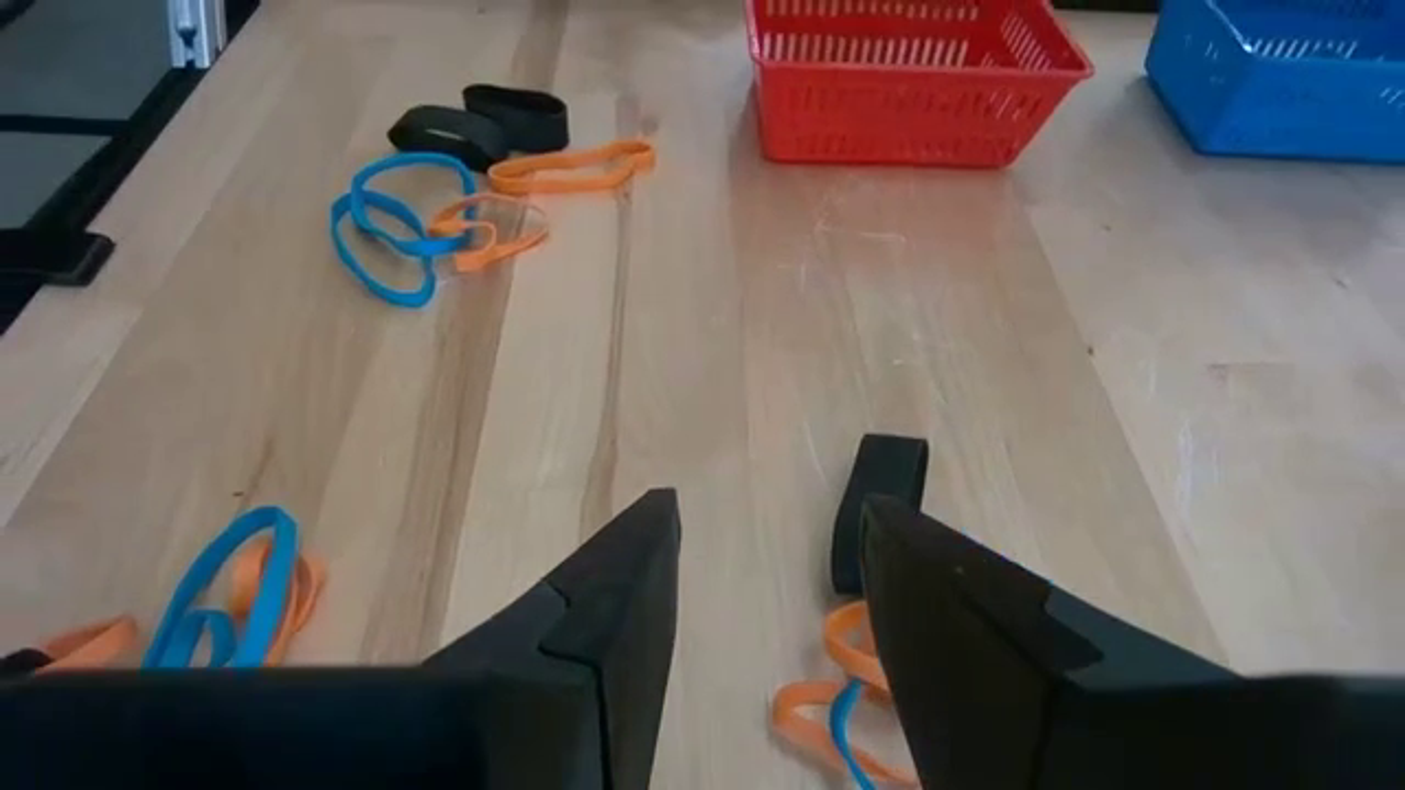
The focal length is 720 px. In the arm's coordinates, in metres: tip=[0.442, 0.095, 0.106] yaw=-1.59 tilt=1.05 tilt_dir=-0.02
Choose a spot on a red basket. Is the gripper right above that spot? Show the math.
Red basket: at (912, 88)
Where the gripper would land: (746, 723)
Gap right in the picture ~ 0.079 m
Gap up in the picture ~ 0.252 m
Picture right, in the arm's axes = (cos(yaw), sin(yaw)) = (cos(-1.59), sin(-1.59)) = (-0.019, -1.000)
Picture up, in the arm's axes = (-sin(yaw), cos(yaw)) = (1.000, -0.019)
Move = gap right * picture right + gap up * picture up = 0.079 * (-0.019, -1.000) + 0.252 * (1.000, -0.019) = (0.250, -0.084) m
New position = tip + move = (0.442, 0.095) + (0.250, -0.084) = (0.692, 0.011) m
Distance to move = sqrt(0.250**2 + (-0.084)**2) = 0.264 m
Lined up (within 0.02 m)? 0.264 >= 0.02, so no
